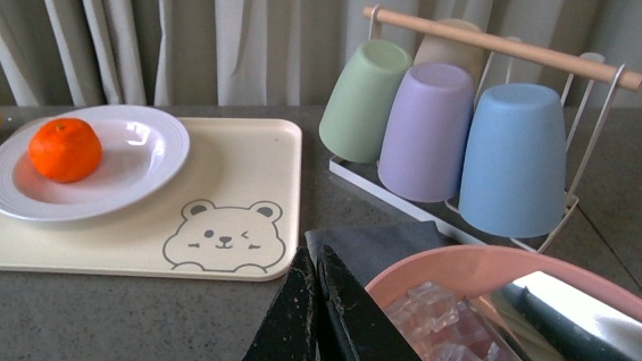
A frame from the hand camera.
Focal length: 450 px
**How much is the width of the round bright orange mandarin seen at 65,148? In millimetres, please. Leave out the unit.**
71

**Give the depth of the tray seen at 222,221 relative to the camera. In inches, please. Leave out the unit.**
18.0

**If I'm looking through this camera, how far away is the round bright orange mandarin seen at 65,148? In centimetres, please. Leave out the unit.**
48.1

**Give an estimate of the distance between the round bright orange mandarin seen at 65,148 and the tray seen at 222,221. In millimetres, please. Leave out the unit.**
188

